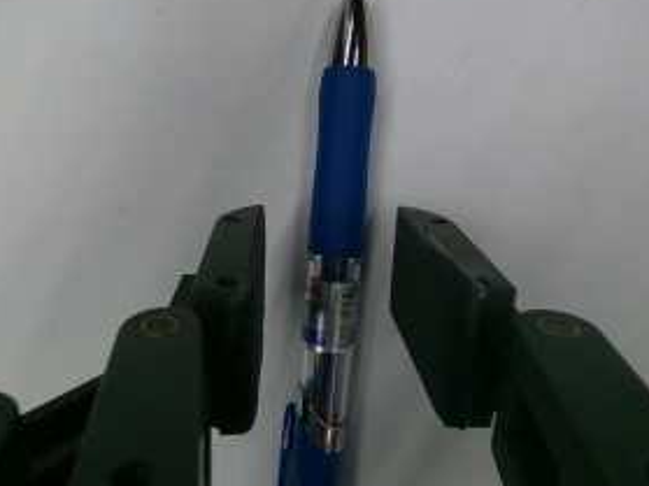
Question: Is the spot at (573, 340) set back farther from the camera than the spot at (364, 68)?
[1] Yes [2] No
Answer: 2

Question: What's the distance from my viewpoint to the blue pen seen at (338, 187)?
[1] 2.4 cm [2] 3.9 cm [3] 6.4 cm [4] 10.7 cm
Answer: 4

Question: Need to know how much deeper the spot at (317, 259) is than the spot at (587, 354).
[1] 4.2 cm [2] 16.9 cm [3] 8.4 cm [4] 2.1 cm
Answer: 1

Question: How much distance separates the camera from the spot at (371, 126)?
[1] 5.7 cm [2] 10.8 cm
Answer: 2

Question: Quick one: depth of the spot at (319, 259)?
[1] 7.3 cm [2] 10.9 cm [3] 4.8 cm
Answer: 2

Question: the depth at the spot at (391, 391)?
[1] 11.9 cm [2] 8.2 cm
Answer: 1

